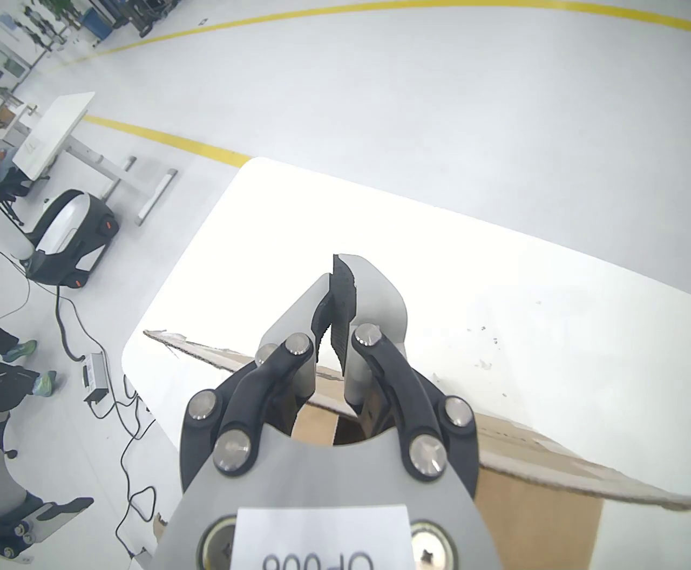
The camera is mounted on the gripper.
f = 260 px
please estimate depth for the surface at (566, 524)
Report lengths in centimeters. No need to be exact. About 14 centimeters.
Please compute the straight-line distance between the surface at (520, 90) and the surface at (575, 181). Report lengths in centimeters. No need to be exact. I get 52 centimeters.
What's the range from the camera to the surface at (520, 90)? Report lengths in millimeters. 1083 millimeters from the camera.
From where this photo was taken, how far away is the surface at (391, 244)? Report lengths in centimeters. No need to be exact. I'd estimate 42 centimeters.
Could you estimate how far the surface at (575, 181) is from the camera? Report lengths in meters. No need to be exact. I'd say 0.90 meters.
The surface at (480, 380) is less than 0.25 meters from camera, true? nope
